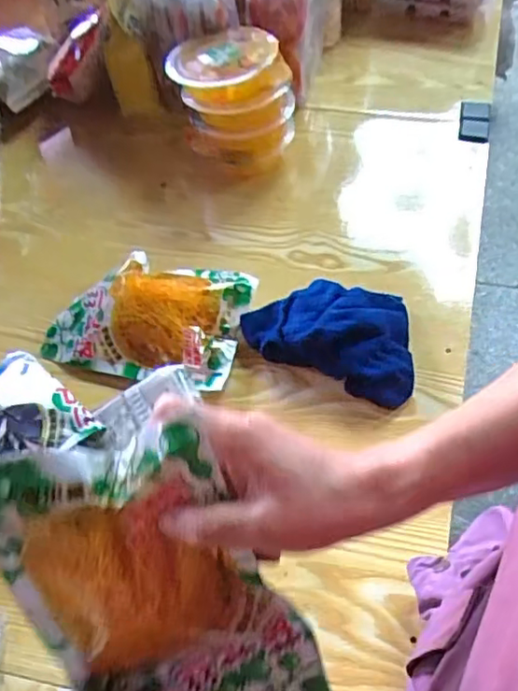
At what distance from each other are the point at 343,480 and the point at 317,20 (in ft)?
2.710

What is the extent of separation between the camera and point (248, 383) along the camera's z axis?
2.141 feet

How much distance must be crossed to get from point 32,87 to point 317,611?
2.896 ft

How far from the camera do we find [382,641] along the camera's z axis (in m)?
0.475

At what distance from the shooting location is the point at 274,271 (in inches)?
29.46

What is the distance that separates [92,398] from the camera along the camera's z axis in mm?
677

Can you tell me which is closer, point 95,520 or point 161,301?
point 95,520

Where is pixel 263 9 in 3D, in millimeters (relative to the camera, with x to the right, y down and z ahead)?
(10, -450, 891)

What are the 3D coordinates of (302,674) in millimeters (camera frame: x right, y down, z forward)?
(27, 207, 357)

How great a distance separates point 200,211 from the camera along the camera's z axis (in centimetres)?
83.2

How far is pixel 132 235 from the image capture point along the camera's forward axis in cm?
81.4

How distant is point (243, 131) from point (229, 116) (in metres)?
0.027

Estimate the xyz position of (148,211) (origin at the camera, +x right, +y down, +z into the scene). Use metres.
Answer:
(-0.143, -0.172, 0.843)

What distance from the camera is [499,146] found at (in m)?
2.096

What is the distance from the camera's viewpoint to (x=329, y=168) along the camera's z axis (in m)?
0.999

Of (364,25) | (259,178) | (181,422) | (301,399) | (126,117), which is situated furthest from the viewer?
(364,25)

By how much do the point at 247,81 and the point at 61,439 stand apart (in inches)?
19.21

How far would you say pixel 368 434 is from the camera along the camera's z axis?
60.1 centimetres

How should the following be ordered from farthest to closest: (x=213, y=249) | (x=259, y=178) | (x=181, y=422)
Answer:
1. (x=259, y=178)
2. (x=213, y=249)
3. (x=181, y=422)

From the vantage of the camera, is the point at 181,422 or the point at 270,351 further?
the point at 270,351

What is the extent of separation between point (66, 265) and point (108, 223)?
7.8 centimetres

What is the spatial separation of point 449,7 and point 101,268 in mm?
697
